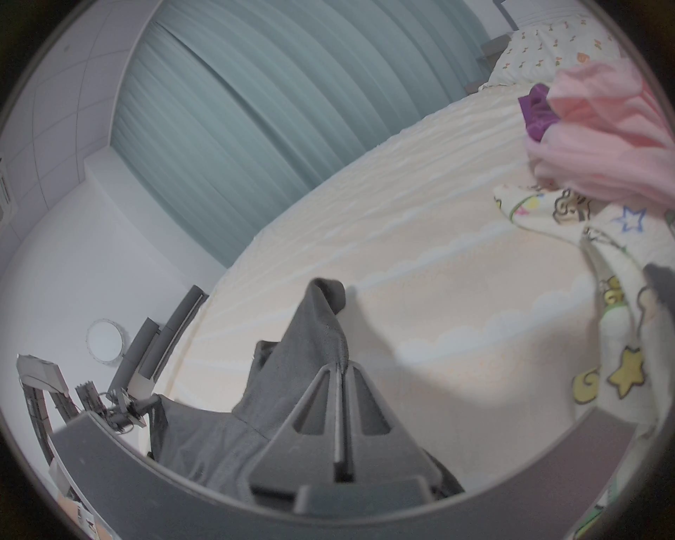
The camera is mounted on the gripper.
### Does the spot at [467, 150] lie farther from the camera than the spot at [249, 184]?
nope

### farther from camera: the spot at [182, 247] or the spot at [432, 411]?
the spot at [182, 247]

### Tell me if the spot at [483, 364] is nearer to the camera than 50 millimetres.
nope

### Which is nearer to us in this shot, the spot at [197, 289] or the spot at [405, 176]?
the spot at [405, 176]

